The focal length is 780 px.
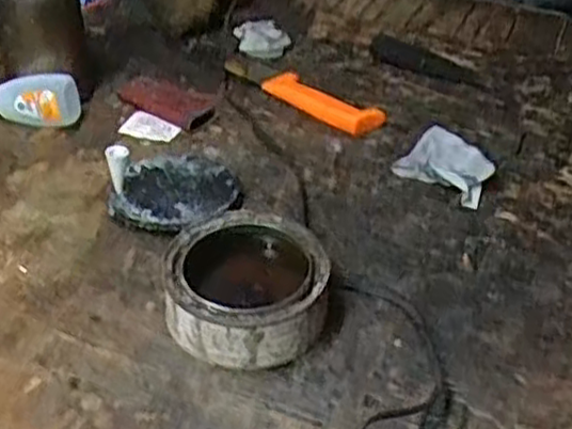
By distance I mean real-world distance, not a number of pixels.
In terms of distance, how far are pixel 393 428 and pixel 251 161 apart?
0.911 feet

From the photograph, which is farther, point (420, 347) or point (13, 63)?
point (13, 63)

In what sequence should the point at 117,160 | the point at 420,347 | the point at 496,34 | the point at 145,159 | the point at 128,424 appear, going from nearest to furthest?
the point at 128,424 < the point at 420,347 < the point at 117,160 < the point at 145,159 < the point at 496,34

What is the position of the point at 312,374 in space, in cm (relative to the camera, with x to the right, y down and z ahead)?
(1.6, 9.8, 48.3)

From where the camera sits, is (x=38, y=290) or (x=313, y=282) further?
(x=38, y=290)

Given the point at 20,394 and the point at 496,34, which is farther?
the point at 496,34

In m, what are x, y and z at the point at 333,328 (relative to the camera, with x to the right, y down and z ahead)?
(0.031, 0.074, 0.511)

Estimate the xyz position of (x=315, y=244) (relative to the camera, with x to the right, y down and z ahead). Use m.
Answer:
(0.019, 0.020, 0.516)

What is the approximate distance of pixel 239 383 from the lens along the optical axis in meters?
0.478

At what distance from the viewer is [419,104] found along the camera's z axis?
28.41 inches

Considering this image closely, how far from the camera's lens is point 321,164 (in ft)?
2.152

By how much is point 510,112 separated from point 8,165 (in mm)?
448

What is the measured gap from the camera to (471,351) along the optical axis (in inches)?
19.72

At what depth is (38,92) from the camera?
0.661 metres

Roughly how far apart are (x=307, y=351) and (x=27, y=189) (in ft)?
0.898

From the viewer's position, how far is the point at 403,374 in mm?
485

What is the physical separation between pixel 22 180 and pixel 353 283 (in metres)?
0.282

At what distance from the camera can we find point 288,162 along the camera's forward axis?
0.653 meters

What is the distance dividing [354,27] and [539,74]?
0.201 meters

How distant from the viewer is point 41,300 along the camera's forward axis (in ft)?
1.725

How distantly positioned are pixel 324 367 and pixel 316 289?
1.98 inches

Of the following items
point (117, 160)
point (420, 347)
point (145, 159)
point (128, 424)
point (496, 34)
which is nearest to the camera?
point (128, 424)

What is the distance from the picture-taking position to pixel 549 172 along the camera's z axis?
0.658 meters
